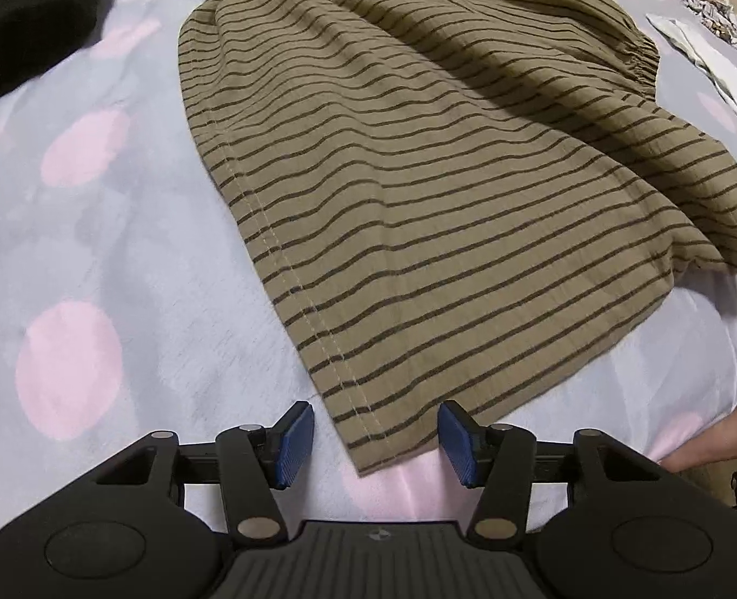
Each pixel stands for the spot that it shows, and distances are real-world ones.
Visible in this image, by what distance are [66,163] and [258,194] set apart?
15.5cm

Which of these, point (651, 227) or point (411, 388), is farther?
point (651, 227)

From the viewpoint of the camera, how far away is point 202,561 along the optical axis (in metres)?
0.048

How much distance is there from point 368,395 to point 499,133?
162mm

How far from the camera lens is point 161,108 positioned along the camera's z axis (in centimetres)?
22.4

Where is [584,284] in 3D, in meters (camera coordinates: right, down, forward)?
(0.106, -0.008, 0.179)

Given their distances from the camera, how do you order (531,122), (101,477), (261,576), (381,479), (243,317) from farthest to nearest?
(531,122) > (243,317) > (381,479) > (101,477) > (261,576)

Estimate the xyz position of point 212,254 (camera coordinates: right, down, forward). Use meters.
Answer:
(-0.075, -0.022, 0.185)

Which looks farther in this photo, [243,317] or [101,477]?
[243,317]

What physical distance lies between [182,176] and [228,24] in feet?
0.539

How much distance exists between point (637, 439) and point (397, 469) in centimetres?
12.6

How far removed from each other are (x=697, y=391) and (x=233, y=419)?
0.828ft

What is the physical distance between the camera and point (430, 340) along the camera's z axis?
0.164 m

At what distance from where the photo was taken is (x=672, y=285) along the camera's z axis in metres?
0.191

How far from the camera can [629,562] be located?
0.138 ft

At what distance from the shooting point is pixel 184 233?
0.189 m

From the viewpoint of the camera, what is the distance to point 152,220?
190mm

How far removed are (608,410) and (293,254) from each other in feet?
0.554

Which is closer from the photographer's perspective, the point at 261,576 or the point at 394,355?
the point at 261,576

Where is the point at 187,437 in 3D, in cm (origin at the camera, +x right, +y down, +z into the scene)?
(-7.7, 5.8, 15.2)

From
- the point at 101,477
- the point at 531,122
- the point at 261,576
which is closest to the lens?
the point at 261,576

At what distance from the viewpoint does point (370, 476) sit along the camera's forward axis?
0.498ft

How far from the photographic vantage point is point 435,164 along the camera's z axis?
199mm
